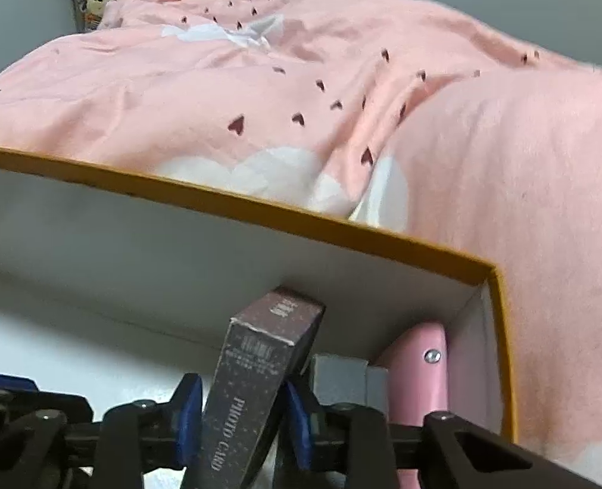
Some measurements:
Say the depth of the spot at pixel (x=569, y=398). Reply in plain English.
12.8 cm, roughly.
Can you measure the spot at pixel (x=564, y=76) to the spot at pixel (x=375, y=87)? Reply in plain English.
Close to 17.1 cm.
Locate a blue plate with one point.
I don't see the blue plate anywhere in the frame.
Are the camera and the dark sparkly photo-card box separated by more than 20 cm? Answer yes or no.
No
